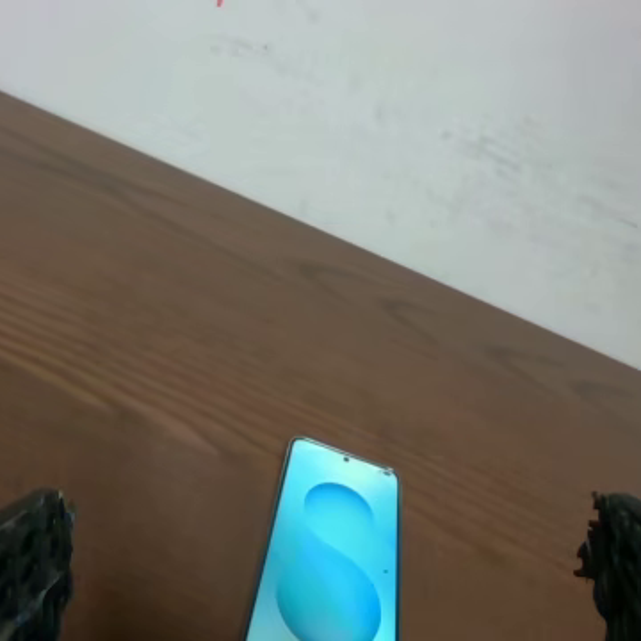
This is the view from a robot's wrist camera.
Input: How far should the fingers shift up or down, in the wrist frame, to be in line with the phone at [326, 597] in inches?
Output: The phone is 6.2 inches down.
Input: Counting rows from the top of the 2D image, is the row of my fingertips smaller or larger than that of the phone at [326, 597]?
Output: The row number is smaller for the fingertips.
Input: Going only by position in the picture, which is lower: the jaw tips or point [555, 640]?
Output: Point [555, 640] is lower in the picture.
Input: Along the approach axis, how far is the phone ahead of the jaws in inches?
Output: About 4.4 inches, forward only.
